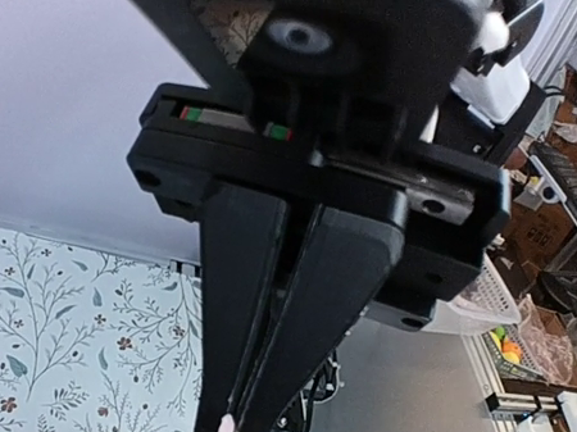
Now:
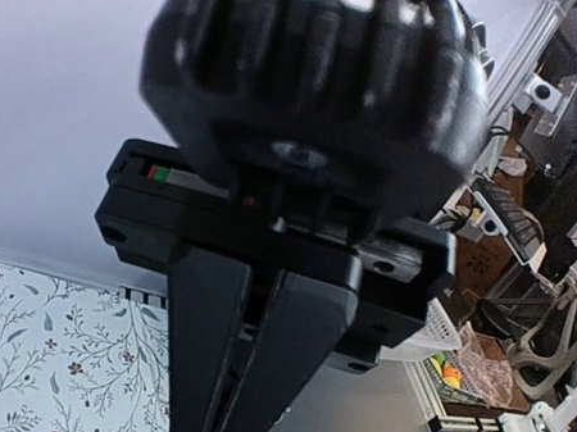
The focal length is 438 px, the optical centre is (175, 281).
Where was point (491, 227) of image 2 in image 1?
[550, 194]
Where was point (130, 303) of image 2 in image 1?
[181, 276]
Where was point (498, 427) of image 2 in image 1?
[557, 406]
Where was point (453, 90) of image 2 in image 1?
moved
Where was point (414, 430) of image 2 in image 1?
[471, 407]
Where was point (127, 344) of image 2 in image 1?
[178, 318]
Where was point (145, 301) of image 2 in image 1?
[196, 274]
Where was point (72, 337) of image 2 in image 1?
[121, 312]
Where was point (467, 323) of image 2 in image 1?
[527, 296]
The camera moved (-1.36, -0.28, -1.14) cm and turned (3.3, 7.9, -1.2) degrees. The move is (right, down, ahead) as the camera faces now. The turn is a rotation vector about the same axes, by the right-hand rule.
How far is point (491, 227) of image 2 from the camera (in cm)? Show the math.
In image 1: (550, 194)
Lens distortion: too large to triangulate
Estimated depth ≈ 67.5 cm
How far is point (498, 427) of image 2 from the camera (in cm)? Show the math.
In image 1: (557, 406)
Lens distortion: too large to triangulate
Estimated depth ≈ 76.3 cm
